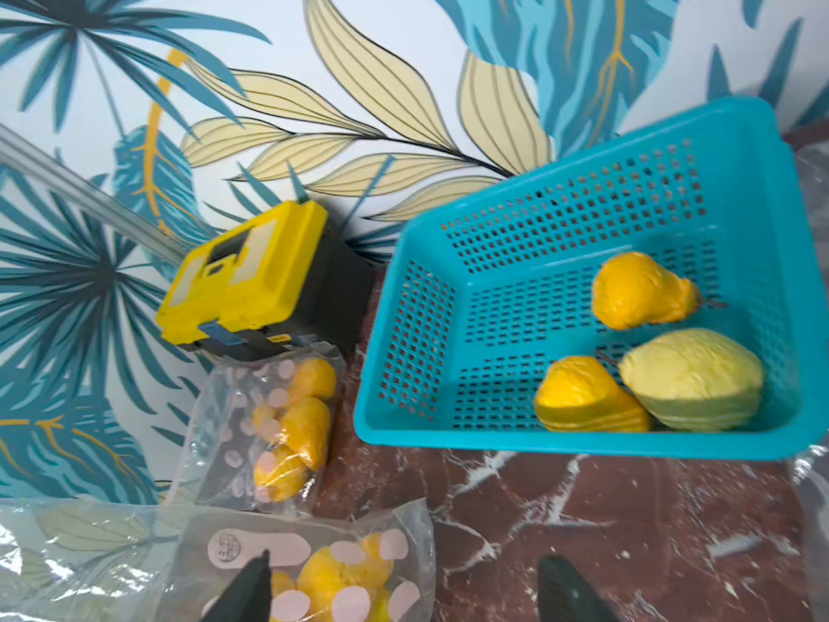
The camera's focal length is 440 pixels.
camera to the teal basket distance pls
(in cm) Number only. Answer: 39.2
